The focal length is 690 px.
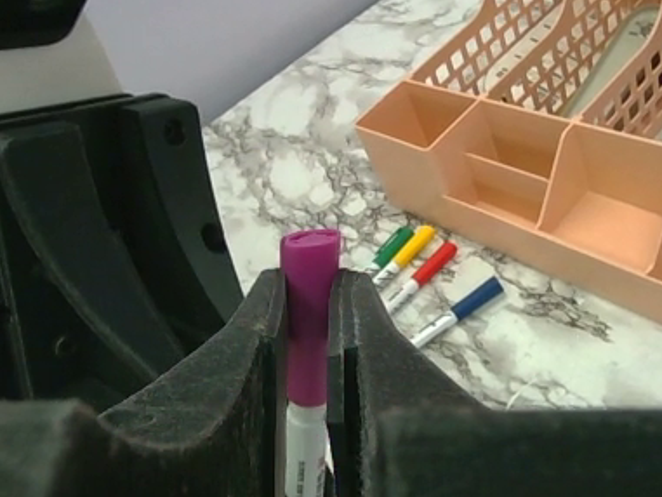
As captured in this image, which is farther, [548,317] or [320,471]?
[548,317]

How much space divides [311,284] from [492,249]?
39.2 centimetres

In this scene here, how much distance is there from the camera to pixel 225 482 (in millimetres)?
65

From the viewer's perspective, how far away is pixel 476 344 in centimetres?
46.2

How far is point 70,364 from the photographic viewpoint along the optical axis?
0.641 ft

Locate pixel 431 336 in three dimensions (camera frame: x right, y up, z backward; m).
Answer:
(0.069, -0.059, -0.473)

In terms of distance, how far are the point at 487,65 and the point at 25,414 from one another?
61.6 cm

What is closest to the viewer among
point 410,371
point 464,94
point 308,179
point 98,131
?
point 410,371

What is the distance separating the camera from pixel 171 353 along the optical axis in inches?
6.96

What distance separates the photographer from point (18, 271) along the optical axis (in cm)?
17.9

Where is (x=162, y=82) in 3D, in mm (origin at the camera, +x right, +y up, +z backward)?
(-199, 196, -800)

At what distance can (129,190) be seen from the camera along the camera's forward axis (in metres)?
0.199

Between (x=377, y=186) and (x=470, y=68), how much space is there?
13.3 centimetres

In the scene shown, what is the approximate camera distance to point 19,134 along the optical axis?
167 millimetres

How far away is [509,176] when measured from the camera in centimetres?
47.9

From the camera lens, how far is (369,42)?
2.649ft

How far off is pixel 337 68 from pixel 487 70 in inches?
9.27

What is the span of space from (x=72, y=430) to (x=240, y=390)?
0.047 metres

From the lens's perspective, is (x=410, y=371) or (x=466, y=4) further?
(x=466, y=4)

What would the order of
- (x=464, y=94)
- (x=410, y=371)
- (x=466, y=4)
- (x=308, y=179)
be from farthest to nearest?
(x=466, y=4) → (x=308, y=179) → (x=464, y=94) → (x=410, y=371)

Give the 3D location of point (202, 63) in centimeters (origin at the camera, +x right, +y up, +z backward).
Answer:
(-15.5, 22.4, -81.5)

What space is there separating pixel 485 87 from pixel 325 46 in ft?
0.998
